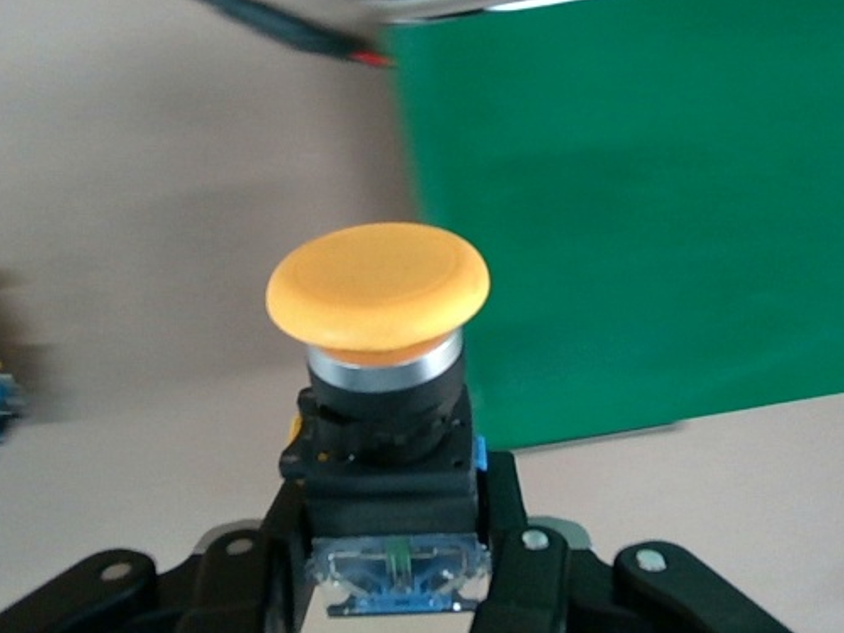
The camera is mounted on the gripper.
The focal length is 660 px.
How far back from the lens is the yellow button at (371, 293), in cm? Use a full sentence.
In this image, the depth of the yellow button at (371, 293) is roughly 11.3 cm.

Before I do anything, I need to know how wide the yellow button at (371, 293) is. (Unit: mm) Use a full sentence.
The estimated width of the yellow button at (371, 293) is 39 mm.

